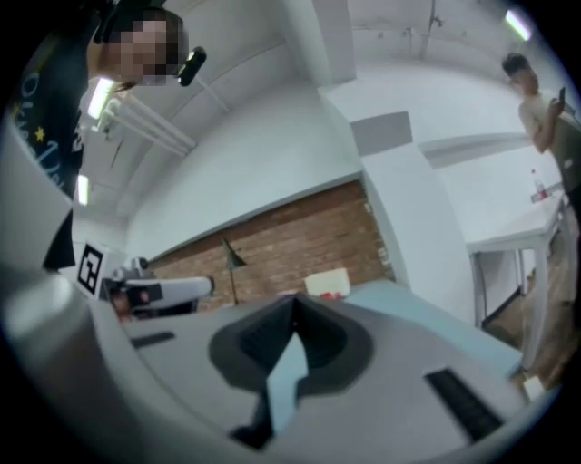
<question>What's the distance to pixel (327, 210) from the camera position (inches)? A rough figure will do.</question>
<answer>36 in</answer>
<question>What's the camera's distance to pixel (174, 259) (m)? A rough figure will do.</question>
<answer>1.44 m</answer>
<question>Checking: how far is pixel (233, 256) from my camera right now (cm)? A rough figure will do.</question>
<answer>85 cm</answer>
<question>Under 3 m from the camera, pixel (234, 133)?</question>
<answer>yep</answer>
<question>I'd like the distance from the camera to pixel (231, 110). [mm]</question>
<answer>1491 mm</answer>
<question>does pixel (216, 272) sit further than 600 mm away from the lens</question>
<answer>yep</answer>
